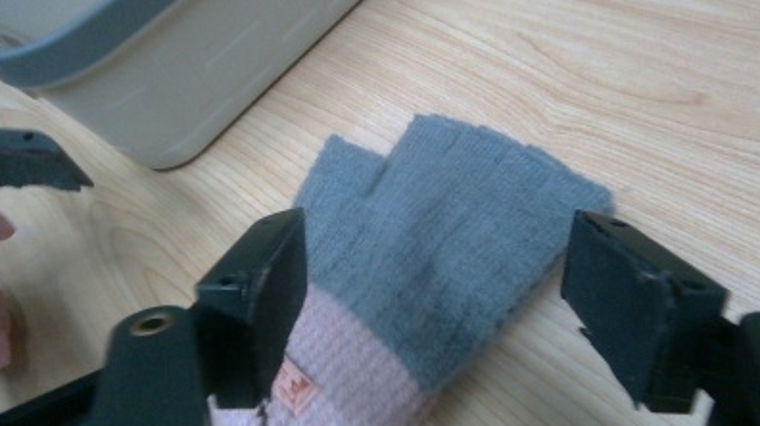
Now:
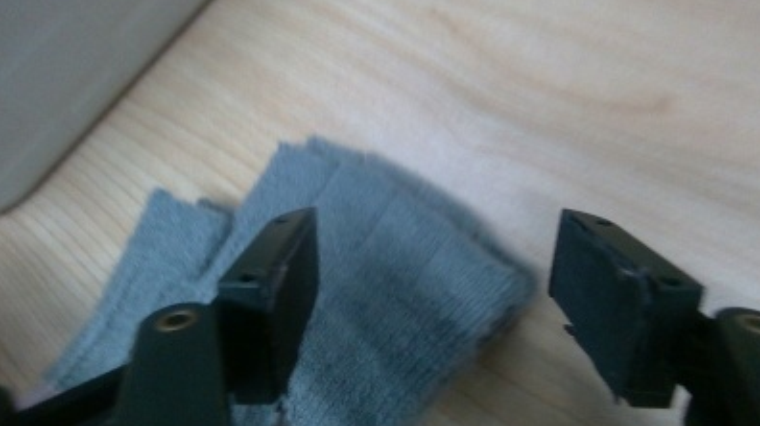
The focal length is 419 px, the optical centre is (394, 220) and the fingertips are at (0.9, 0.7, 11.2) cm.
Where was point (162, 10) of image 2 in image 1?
[310, 26]
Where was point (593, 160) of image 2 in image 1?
[646, 136]
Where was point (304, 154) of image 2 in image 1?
[436, 121]
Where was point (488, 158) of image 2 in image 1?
[567, 133]
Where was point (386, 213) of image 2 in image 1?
[506, 157]
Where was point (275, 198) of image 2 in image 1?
[417, 149]
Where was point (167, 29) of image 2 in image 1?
[309, 41]
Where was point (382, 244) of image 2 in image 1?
[502, 177]
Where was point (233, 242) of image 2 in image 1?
[389, 175]
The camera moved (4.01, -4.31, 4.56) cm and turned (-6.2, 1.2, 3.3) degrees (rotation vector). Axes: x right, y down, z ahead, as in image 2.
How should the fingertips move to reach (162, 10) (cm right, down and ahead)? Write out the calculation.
Match in image 1: (310, 26)
Lens distortion: small
Corrected for the turn = (310, 26) rotated by (6.2, -1.2, -3.3) degrees = (282, -27)
Parallax in x = 282 − 162 = 120 px
Pixels from centre = 282 − 394 = -112 px
Depth = (focal length × move right − pixels from centre × move ahead) ÷ parallax = (419 × 4.01 − (-112) × 4.56) ÷ 120 = (1680.19 − (-510.72)) ÷ 120 = 2190.91 ÷ 120 = 18.3 cm
Right of the camera = (x − centre x) × depth ÷ focal length = (162 − 394) × 18.3 ÷ 419 = -10.1 cm
Down from the camera = (y − centre y) × depth ÷ focal length = (10 − 220) × 18.3 ÷ 419 = -9.2 cm
From the fingertips = (right, down, depth) − fingertips = (-10.1, -9.2, 18.3) − (0.9, 0.7, 11.2) = (-11.0, -9.9, 7.1) cm
Would closing now pinch that exact spot? no
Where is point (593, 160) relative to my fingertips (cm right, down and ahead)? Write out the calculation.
Match in image 1: (646, 136)
Lens distortion: small
Corrected for the turn = (646, 136) rotated by (6.2, -1.2, -3.3) degrees = (635, 74)
Parallax in y = 74 − 160 = -86 px
Pixels from centre = 74 − 220 = -146 px
Depth = (focal length × move down − pixels from centre × move ahead) ÷ parallax = (419 × (-4.31) − (-146) × 4.56) ÷ (-86) = (-1805.89 − (-665.76)) ÷ (-86) = -1140.13 ÷ (-86) = 13.3 cm
Right of the camera = (x − centre x) × depth ÷ focal length = (593 − 394) × 13.3 ÷ 419 = 6.3 cm
Down from the camera = (y − centre y) × depth ÷ focal length = (160 − 220) × 13.3 ÷ 419 = -1.9 cm
From the fingertips = (right, down, depth) − fingertips = (6.3, -1.9, 13.3) − (0.9, 0.7, 11.2) = (5.4, -2.6, 2.1) cm
Would closing now pinch that exact spot? no
